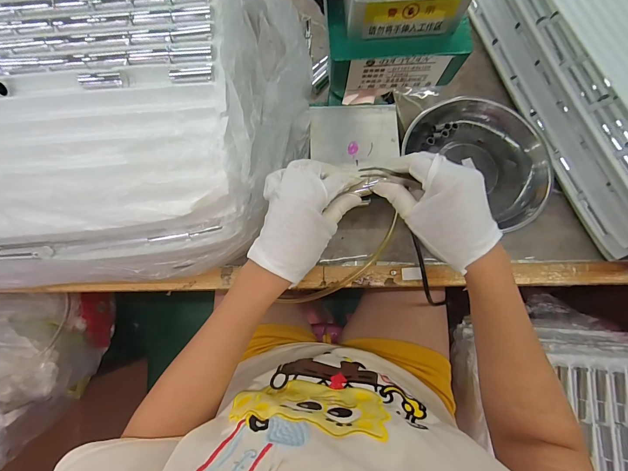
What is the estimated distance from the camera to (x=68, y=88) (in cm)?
35.1

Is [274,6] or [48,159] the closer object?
[48,159]

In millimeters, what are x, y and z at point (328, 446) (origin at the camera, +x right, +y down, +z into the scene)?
(11, 163, 239)

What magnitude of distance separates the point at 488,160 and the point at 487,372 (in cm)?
29.5

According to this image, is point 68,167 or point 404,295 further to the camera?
point 404,295

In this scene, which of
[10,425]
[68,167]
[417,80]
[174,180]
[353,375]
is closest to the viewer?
[417,80]

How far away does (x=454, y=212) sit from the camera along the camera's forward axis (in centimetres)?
27.9

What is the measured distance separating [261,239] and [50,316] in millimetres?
694

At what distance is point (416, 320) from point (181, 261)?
0.37 metres

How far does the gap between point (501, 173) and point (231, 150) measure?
1.285ft

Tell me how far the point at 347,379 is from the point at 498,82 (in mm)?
502

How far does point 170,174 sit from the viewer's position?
0.30 m

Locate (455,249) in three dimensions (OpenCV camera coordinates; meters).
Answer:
(0.132, 0.013, 0.292)

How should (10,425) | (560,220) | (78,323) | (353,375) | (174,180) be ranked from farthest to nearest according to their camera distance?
(78,323) > (10,425) > (560,220) > (353,375) > (174,180)

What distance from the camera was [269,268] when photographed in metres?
0.30

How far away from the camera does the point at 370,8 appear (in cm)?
18.2

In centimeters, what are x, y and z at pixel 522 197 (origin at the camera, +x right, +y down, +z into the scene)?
(29.4, -5.4, 44.1)

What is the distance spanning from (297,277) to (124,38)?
357mm

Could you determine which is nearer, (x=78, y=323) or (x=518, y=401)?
(x=518, y=401)

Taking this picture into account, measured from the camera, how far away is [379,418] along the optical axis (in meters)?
0.29

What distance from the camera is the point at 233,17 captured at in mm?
358

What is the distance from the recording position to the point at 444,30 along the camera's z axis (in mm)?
200

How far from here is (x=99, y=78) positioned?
0.35 m
